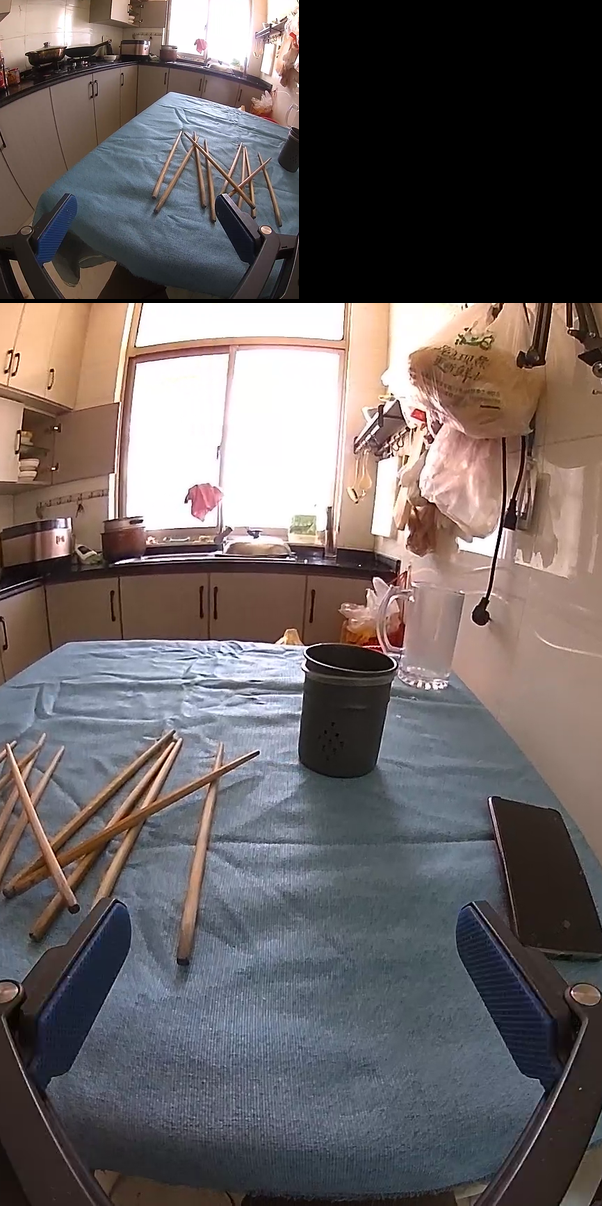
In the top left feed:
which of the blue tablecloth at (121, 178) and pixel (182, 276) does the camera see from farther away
blue tablecloth at (121, 178)
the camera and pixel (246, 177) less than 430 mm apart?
yes
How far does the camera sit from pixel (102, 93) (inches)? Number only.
49
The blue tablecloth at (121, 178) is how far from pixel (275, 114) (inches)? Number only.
56
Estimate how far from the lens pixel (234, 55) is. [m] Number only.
1.65
